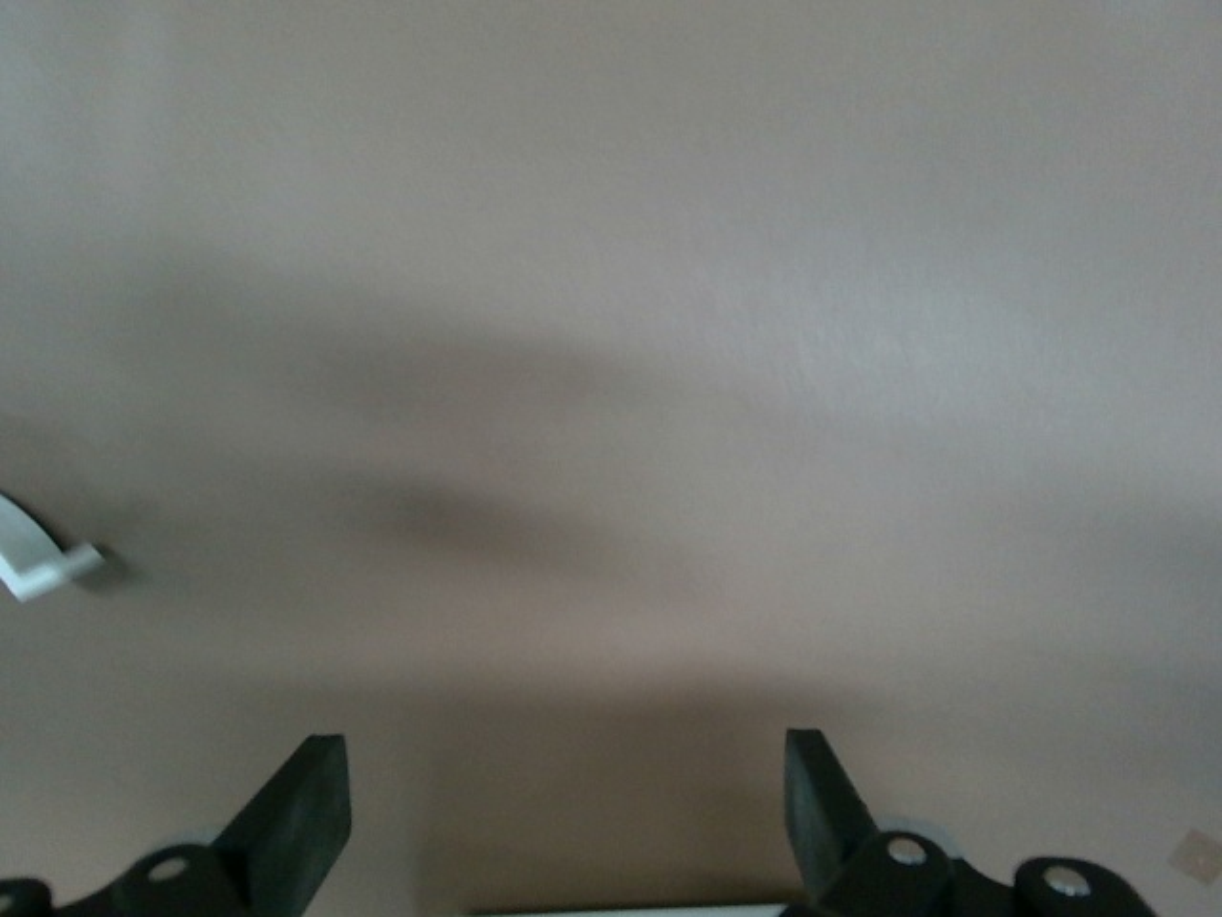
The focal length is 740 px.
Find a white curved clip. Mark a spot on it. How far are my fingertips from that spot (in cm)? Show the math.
Where the fingertips would meet: pixel (570, 746), depth ≈ 16.4 cm
White curved clip: pixel (35, 564), depth ≈ 32.3 cm
Forward = object depth - fingertip depth = 32.3 - 16.4 = 15.9 cm
Right of the fingertips ≈ -24.6 cm
Down from the fingertips ≈ -1.9 cm
Straight-line distance = √(forward² + right² + down²) = √(15.9² + (-24.6)² + (-1.9)²) = 29.4 cm
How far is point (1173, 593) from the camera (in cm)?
35.2
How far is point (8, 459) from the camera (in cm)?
32.8
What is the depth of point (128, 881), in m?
0.101
